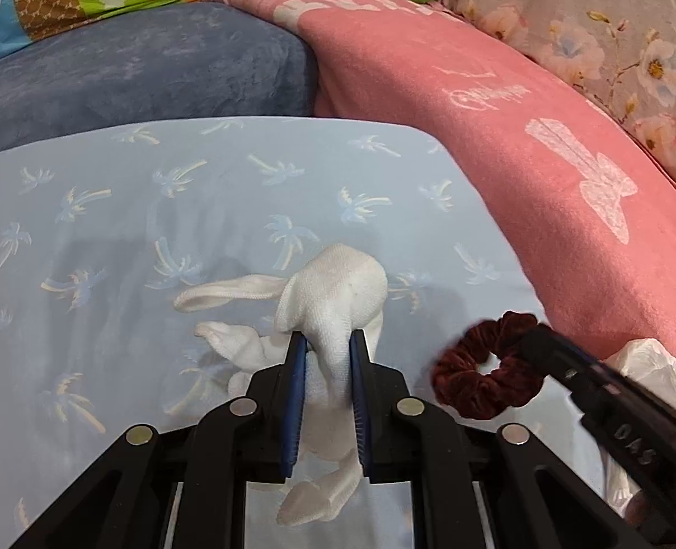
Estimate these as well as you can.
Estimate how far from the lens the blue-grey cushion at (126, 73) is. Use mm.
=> approx. 369 mm
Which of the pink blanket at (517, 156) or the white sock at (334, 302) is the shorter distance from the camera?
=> the white sock
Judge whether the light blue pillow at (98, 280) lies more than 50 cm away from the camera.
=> no
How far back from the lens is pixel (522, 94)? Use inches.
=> approx. 19.8 in
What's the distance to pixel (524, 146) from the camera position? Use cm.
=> approx. 36.7 cm
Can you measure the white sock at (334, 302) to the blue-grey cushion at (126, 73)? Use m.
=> approx. 0.498 m
